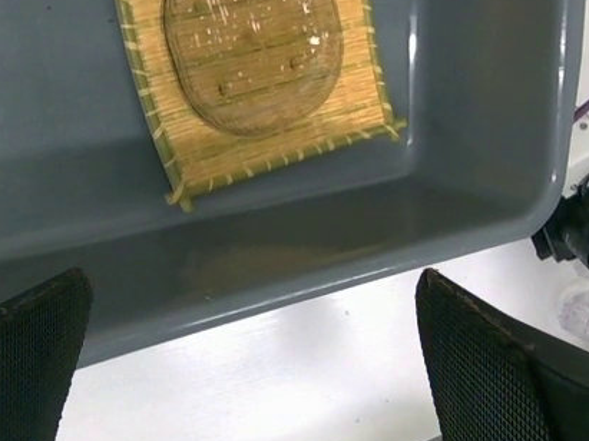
Question: Quick one: pixel (497, 318) or pixel (105, 394), which is farther out from the camera?
A. pixel (105, 394)
B. pixel (497, 318)
Answer: A. pixel (105, 394)

Question: Could you check which is nearer to the camera, pixel (35, 238) or pixel (148, 410)?
A. pixel (148, 410)
B. pixel (35, 238)
Answer: B. pixel (35, 238)

Question: From the viewpoint of this shot, is pixel (493, 168) under 71 cm away?
A. No
B. Yes
Answer: B. Yes

Question: I'd like the distance from the camera to pixel (280, 387).
A. 29 cm
B. 54 cm
Answer: B. 54 cm

Question: From this vantage point, how far off is pixel (533, 267)?
A. 105 cm
B. 69 cm
C. 30 cm
D. 46 cm
Answer: B. 69 cm

Question: How far is pixel (148, 410) to pixel (35, 238)?
A. 35 cm
B. 66 cm
C. 18 cm
Answer: C. 18 cm

